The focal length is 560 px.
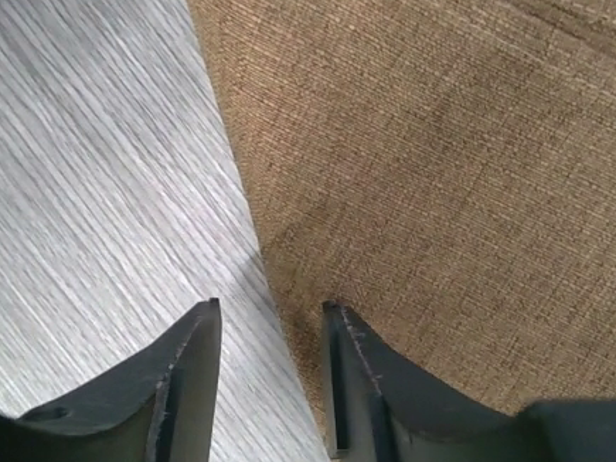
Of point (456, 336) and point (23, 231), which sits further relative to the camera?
point (23, 231)

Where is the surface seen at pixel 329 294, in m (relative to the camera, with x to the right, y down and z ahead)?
(0.006, 0.018, 0.158)

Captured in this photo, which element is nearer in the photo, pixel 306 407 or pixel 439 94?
pixel 439 94

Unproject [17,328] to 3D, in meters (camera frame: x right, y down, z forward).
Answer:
(-0.101, 0.034, 0.187)

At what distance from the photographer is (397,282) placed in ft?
0.505

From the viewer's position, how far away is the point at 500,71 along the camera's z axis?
0.461 feet

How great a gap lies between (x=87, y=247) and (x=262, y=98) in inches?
2.98

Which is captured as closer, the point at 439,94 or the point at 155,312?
the point at 439,94

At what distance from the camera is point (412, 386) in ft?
0.290

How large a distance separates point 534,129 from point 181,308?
0.366 ft

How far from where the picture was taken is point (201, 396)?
11.4cm

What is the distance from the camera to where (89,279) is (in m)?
0.177

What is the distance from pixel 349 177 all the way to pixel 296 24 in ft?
0.138

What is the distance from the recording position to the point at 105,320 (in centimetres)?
17.8

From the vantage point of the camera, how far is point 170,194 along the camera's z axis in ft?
0.544

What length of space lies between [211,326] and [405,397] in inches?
2.33

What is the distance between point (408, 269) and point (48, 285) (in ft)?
0.386

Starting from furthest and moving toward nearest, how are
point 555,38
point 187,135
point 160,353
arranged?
point 187,135
point 555,38
point 160,353

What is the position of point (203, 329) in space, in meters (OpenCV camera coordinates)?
(-0.023, 0.021, 0.119)

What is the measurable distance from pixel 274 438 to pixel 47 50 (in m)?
0.139

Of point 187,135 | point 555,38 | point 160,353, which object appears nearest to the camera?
point 160,353

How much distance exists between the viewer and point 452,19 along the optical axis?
5.53 inches

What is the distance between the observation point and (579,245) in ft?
0.467
